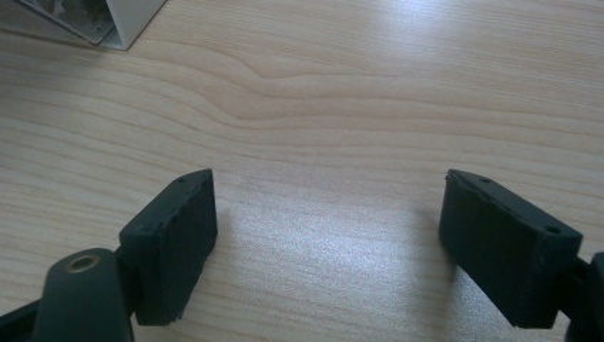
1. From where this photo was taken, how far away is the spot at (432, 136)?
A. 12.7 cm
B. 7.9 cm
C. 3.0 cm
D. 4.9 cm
A
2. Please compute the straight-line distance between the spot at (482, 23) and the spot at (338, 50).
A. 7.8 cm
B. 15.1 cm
A
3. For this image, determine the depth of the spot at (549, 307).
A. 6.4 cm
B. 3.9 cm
A
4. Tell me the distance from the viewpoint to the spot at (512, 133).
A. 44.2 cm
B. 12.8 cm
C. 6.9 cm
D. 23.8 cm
B
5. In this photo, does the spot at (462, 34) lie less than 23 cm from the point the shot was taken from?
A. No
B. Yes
B
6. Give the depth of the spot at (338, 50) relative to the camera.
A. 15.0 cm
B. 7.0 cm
A
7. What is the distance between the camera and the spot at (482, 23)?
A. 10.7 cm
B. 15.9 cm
B
